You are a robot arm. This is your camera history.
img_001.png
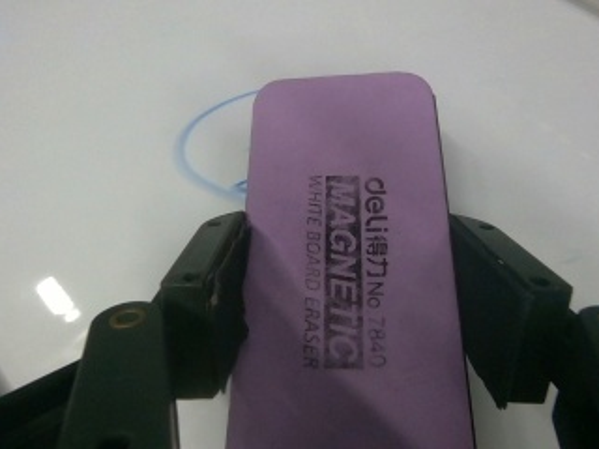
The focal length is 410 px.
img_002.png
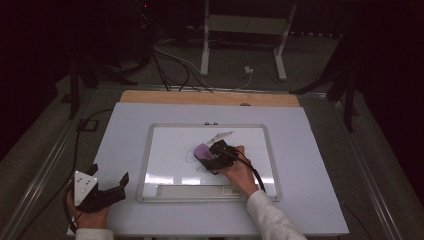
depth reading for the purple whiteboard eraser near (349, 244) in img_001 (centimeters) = 8.4
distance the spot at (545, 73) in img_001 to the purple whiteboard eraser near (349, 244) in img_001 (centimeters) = 11.5
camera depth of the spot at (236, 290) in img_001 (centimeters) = 8.0
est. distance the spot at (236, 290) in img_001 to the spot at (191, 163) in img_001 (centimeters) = 7.5
